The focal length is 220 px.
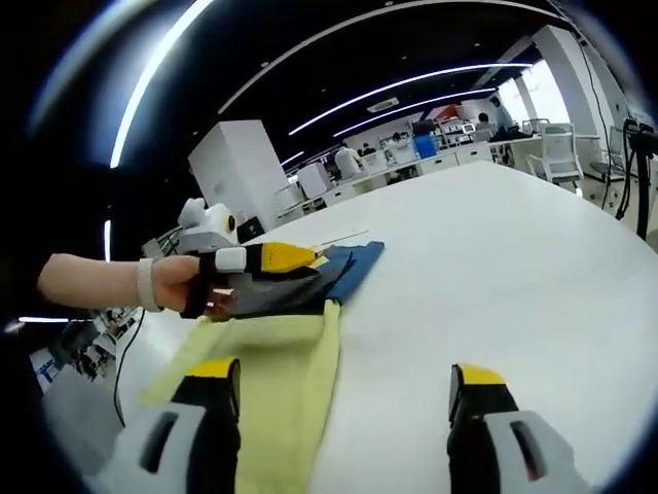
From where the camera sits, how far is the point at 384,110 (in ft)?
15.897

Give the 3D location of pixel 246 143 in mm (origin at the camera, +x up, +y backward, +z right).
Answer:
(1781, -2680, -1437)

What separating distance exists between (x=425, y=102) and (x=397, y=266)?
6.453 m

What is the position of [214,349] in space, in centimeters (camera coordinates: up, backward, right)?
(-12.7, -25.7, -18.5)

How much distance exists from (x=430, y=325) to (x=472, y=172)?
26.14 inches

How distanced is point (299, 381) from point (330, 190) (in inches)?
93.82

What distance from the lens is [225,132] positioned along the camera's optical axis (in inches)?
93.15

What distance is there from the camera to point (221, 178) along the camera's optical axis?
2.663 m

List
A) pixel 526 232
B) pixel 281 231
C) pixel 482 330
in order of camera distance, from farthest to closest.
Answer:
pixel 281 231 > pixel 526 232 > pixel 482 330

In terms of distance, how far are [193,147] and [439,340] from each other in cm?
410.2

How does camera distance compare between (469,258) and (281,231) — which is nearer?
(469,258)

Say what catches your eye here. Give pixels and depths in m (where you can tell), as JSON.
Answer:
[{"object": "template sheet", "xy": [278, 372], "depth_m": 0.177}, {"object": "garment", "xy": [339, 270]}]

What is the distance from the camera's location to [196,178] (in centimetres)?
280.0

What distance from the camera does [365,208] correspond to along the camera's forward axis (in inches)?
27.00

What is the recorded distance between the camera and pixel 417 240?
30.9 centimetres

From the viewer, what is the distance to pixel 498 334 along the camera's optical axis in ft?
0.383

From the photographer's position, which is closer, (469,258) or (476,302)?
(476,302)

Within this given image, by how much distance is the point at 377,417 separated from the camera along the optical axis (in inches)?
4.23
